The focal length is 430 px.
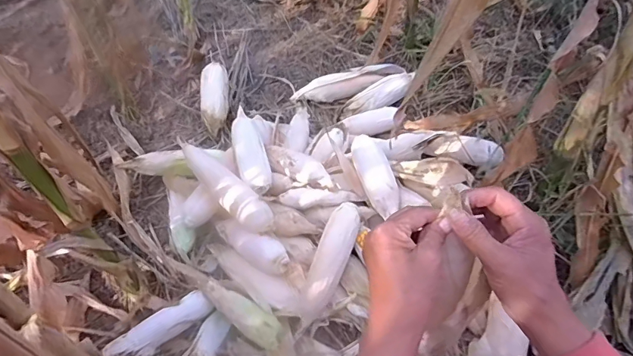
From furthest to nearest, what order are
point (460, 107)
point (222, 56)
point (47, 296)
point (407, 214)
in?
point (222, 56) > point (460, 107) > point (47, 296) > point (407, 214)

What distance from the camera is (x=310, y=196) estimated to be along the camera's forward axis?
85.9 cm

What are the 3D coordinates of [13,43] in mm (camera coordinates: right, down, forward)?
(-951, -422, 1345)

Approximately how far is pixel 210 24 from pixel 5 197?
0.87 m

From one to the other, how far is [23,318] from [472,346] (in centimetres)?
66.3

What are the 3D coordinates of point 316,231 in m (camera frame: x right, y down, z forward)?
(0.001, 0.103, 0.826)

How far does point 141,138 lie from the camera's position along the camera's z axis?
43.00 inches

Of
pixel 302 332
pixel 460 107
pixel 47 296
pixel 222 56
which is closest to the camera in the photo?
pixel 47 296

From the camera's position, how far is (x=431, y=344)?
45.9 centimetres

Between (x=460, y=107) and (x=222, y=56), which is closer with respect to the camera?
(x=460, y=107)

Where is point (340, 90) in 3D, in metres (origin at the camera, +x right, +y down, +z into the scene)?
(0.063, -0.231, 1.132)

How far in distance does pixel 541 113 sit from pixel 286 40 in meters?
0.85

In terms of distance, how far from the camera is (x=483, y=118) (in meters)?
0.89

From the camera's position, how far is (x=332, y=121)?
1099 millimetres

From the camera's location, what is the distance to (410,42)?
1.18 metres

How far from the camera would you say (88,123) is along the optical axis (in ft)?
3.69

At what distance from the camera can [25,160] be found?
0.57m

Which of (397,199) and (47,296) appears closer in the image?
(47,296)

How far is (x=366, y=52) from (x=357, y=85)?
0.18 m

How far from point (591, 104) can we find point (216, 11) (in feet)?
3.74

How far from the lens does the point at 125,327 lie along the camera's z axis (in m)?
0.79

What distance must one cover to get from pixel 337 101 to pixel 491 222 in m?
0.77

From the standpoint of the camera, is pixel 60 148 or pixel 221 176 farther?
pixel 221 176
